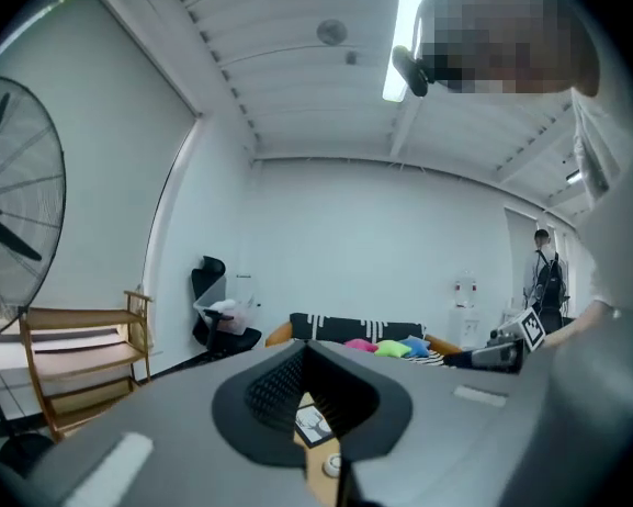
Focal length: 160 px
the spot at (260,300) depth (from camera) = 1.87 m
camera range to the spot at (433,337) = 1.48 m
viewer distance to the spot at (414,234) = 1.90 m
